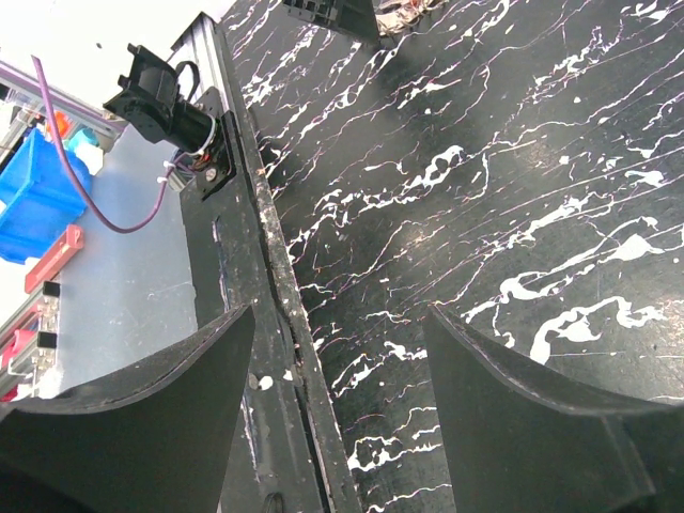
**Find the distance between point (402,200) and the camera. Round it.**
I'd say 38 centimeters.

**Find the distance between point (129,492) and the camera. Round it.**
I'd say 7 centimeters.

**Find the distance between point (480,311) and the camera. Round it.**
I'd say 31 centimeters.

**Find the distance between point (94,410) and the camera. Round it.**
I'd say 6 centimeters.

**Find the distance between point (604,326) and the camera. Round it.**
I'd say 26 centimeters.

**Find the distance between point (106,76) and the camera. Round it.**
I'd say 47 centimeters.

